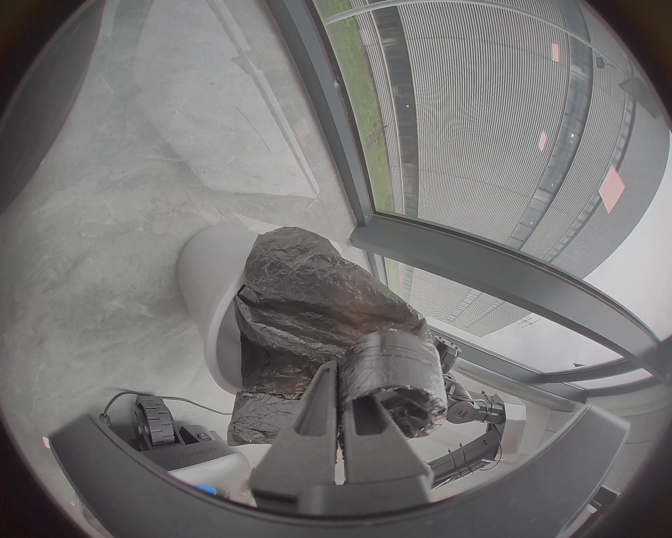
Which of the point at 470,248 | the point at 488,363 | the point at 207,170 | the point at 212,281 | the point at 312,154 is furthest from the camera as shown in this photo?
the point at 488,363

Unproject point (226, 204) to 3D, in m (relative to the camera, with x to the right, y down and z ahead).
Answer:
(-0.215, -0.130, 0.313)

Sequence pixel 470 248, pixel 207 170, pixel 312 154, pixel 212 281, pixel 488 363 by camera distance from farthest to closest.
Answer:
pixel 488 363, pixel 470 248, pixel 312 154, pixel 207 170, pixel 212 281

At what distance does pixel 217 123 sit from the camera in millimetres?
229

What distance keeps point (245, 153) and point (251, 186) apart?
7.0cm

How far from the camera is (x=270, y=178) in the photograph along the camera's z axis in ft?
1.213

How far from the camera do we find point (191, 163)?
0.749 feet

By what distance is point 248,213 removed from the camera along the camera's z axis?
36.0 cm

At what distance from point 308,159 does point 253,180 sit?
171 mm

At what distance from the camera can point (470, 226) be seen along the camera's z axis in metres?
0.533

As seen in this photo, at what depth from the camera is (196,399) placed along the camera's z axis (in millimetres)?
359

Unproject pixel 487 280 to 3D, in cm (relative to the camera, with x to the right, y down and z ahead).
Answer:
(49.7, 3.4, 48.6)

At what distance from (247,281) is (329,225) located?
1.616ft

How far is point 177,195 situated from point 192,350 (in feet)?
1.094

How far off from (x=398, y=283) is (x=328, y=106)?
114.4 cm

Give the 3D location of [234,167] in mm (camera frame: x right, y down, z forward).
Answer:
(-196, -200, 294)

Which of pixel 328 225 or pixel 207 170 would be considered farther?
pixel 328 225

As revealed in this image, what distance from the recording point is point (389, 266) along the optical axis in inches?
44.28

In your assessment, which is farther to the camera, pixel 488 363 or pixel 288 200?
pixel 488 363

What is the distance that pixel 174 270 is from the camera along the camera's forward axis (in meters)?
0.266

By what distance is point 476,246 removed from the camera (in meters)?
0.545

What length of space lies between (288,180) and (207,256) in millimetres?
300

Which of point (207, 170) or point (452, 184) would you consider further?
point (452, 184)
